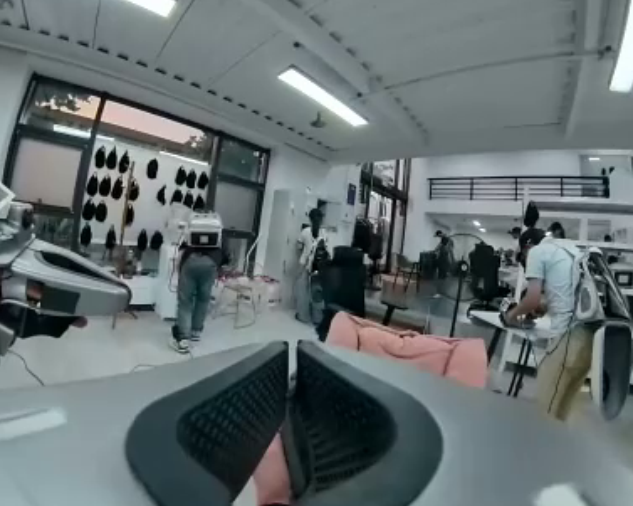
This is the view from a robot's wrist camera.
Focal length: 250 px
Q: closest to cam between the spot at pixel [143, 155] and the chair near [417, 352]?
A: The chair near [417, 352]
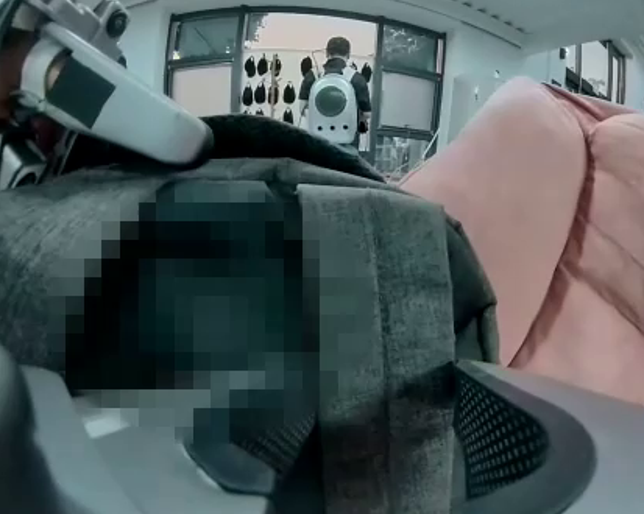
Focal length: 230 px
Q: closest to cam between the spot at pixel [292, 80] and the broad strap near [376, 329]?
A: The broad strap near [376, 329]
